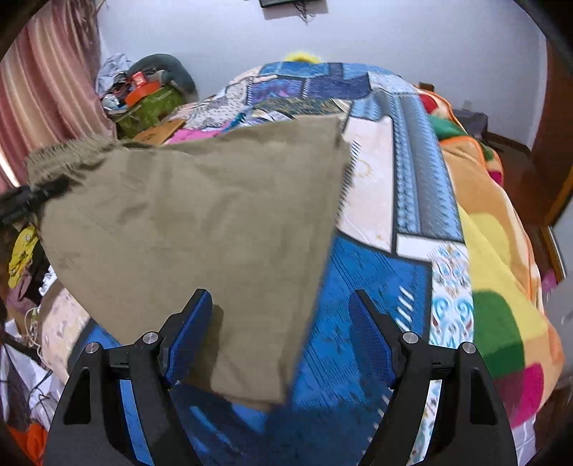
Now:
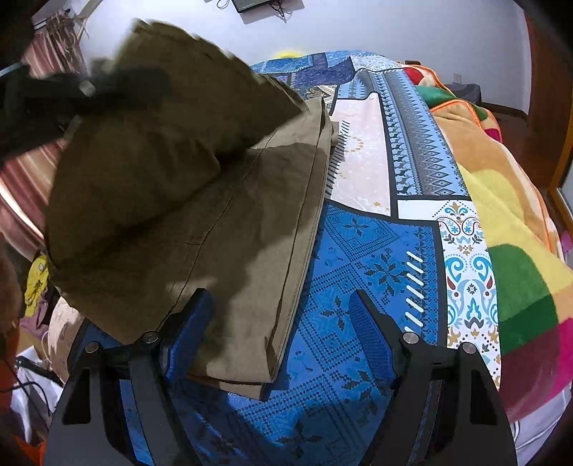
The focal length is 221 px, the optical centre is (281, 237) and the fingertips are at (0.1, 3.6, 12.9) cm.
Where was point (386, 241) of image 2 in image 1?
[384, 276]
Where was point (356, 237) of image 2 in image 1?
[358, 269]
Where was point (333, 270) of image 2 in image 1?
[335, 300]
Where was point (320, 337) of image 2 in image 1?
[320, 360]
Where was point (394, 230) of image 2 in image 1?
[392, 266]
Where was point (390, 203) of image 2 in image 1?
[391, 238]
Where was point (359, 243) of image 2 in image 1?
[360, 275]
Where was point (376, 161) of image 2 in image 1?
[382, 191]
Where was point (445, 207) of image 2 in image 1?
[440, 248]
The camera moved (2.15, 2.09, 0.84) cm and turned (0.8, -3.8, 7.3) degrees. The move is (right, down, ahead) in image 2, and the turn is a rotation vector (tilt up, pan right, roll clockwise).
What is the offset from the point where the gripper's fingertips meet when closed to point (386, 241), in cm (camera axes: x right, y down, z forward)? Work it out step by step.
Match in image 1: (384, 276)
Lens distortion: too large to triangulate
Depth: about 16.2 cm
Right of the camera: about 8.4 cm
Down from the camera: about 0.3 cm
From the fingertips = (right, down, depth) - fingertips = (8.4, 0.3, 16.2) - (0.1, 3.6, 12.9) = (8.3, -3.3, 3.3) cm
Between the fingers? no
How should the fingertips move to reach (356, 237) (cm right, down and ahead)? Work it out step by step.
Match in image 1: (358, 269)
Lens distortion: small
With the camera's turn undone = (358, 269) rotated by (-0.8, 3.8, -7.3) degrees = (379, 262)
Parallax in y = 262 - 237 = 25 px
Pixels from centre = 262 - 237 = 25 px
Depth = (focal length * move down - pixels from centre * move ahead) / parallax = (221 * 2.09 - 25 * 0.84) / 25 = (461.89 - 21) / 25 = 440.89 / 25 = 17.6 cm
Right of the camera: about 6.3 cm
Down from the camera: about 0.0 cm
From the fingertips = (right, down, depth) - fingertips = (6.3, 0.0, 17.6) - (0.1, 3.6, 12.9) = (6.2, -3.6, 4.7) cm
Between the fingers? no
